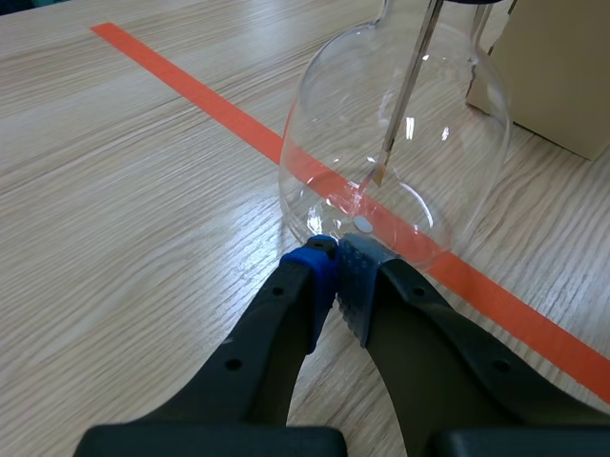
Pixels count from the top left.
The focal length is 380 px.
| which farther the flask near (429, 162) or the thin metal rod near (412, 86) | the flask |
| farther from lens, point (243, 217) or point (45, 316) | point (243, 217) |
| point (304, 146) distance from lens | 157 millimeters |
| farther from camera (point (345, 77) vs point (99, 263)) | point (99, 263) |
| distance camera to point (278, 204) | 206 millimeters |
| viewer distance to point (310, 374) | 150 millimeters |
